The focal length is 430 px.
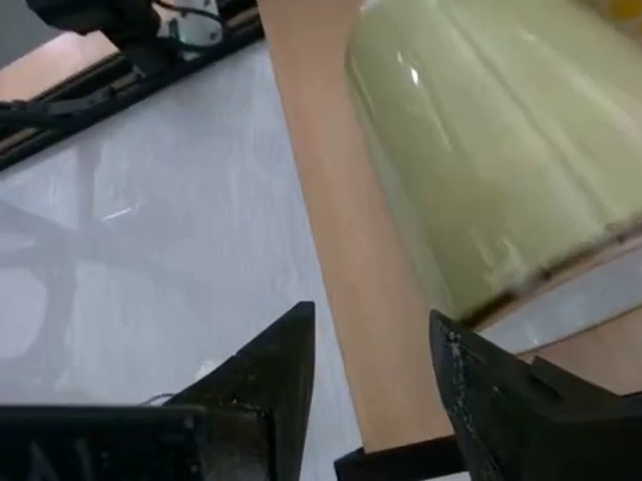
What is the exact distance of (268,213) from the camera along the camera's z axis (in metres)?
0.400

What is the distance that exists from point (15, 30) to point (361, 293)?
9.768ft

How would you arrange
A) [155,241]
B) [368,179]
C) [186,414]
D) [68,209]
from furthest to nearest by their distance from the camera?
1. [68,209]
2. [155,241]
3. [368,179]
4. [186,414]

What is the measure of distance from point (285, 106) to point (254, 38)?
0.272 metres

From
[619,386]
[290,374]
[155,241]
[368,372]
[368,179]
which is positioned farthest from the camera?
[155,241]

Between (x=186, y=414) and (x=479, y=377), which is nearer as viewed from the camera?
(x=186, y=414)

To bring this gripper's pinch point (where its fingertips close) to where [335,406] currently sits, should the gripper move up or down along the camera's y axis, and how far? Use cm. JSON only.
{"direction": "down", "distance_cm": 10.7}

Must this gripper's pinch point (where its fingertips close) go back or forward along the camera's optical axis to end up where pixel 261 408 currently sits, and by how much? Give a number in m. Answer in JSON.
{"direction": "back", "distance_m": 0.051}

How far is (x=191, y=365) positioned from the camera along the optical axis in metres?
0.378

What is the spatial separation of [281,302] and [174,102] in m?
0.273

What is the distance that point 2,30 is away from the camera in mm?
2399

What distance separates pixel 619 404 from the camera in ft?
0.195

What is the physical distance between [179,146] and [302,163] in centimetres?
28.5

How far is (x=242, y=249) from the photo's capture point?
15.63 inches

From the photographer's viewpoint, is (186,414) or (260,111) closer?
(186,414)

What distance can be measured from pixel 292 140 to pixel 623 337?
17.1 centimetres

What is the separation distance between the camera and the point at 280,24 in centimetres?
26.0

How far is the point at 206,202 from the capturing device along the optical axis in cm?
42.8

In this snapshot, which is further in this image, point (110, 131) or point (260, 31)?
point (110, 131)

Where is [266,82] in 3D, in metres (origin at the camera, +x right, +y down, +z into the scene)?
(-0.056, -0.164, 0.448)

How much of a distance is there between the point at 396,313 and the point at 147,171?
1.227 ft

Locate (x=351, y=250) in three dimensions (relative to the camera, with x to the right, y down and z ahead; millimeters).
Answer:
(14, 5, 200)

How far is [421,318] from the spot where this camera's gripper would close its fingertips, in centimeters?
7.8

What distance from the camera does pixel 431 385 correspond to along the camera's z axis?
0.170 meters

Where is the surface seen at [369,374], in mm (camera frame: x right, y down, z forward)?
(20, 56, 179)

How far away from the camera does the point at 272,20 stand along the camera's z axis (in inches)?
10.38

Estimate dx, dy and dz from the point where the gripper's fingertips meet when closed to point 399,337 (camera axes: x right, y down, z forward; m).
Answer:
(0.021, 0.021, 0.071)
